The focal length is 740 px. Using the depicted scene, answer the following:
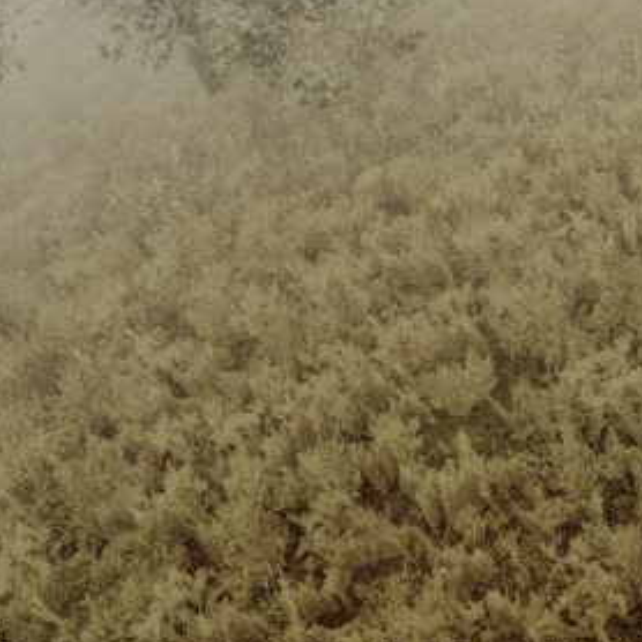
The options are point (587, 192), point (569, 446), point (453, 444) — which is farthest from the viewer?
point (587, 192)

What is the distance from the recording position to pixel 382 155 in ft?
28.3

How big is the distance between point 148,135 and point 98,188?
1.08m

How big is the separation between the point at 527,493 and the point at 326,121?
17.9 ft

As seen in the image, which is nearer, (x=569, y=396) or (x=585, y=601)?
(x=585, y=601)

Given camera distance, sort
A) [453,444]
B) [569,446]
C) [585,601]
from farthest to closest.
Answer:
[453,444]
[569,446]
[585,601]

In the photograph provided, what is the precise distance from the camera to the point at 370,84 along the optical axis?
9306mm

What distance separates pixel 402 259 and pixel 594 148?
213 cm

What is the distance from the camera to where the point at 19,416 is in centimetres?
679

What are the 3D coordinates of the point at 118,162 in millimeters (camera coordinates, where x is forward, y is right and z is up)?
(10212, -2803, 2247)

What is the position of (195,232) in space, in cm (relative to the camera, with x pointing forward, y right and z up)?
(785, -132, 98)

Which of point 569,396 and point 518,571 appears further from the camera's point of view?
point 569,396

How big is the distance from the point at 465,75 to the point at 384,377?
446 centimetres

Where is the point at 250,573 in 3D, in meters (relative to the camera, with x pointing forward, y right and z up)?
(4.88, -0.41, -1.46)

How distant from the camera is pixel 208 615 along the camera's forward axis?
16.7 feet

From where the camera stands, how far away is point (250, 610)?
443cm

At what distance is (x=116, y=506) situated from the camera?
5751 millimetres

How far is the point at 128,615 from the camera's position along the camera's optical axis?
4592 millimetres

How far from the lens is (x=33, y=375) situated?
7.76 m

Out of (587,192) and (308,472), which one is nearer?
(308,472)

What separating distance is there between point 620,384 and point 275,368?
2717mm

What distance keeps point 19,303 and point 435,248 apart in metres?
4.74

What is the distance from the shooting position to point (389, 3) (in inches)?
293
